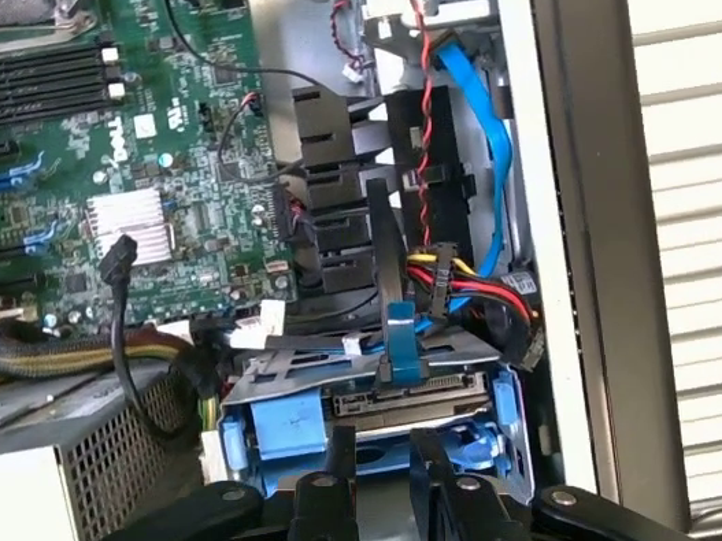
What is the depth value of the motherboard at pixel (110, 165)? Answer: 332mm from the camera.
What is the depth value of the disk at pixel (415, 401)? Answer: 210mm from the camera.
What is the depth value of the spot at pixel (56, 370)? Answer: 253mm from the camera.
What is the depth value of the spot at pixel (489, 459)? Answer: 215mm from the camera.
